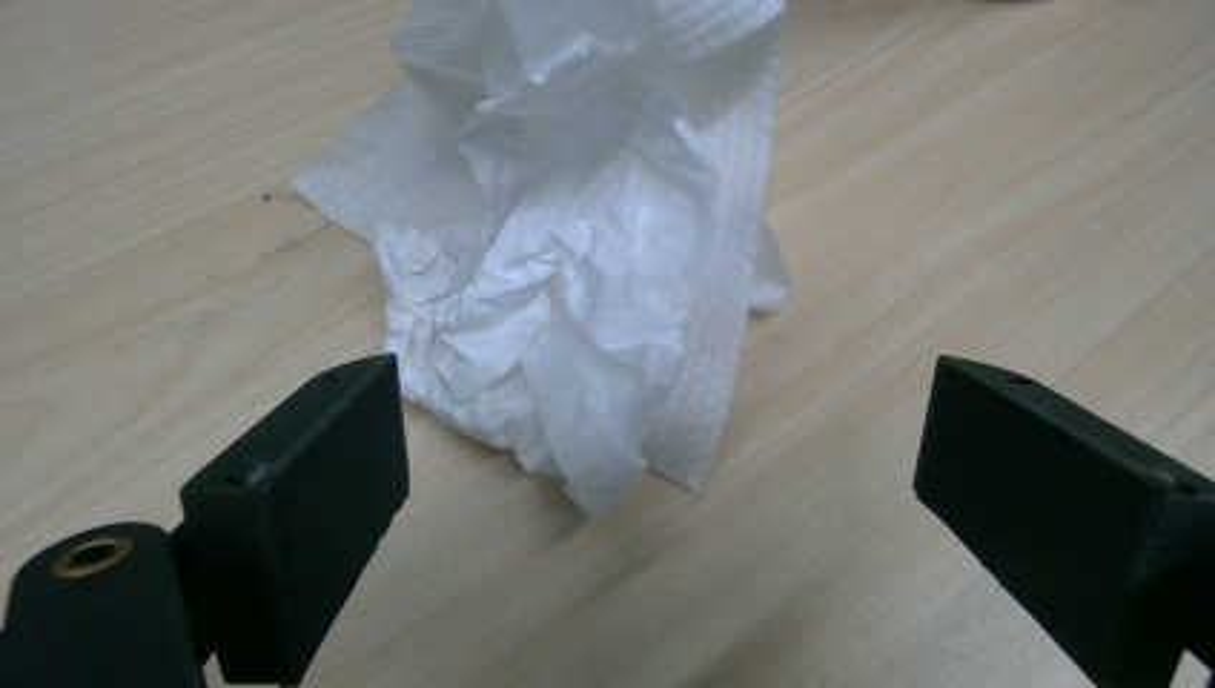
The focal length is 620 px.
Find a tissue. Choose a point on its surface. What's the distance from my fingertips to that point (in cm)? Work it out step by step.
Where the fingertips would meet: at (660, 385), depth ≈ 11.4 cm
Tissue: at (574, 245), depth ≈ 13.8 cm
Ahead = object depth - fingertip depth = 13.8 - 11.4 = 2.4 cm
Right of the fingertips ≈ -1.7 cm
Down from the fingertips ≈ -3.0 cm
Distance = √(ahead² + right² + down²) = √(2.4² + (-1.7)² + (-3.0)²) = 4.2 cm
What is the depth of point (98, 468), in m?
0.15
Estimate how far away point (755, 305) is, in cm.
15.9
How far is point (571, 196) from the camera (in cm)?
14.0
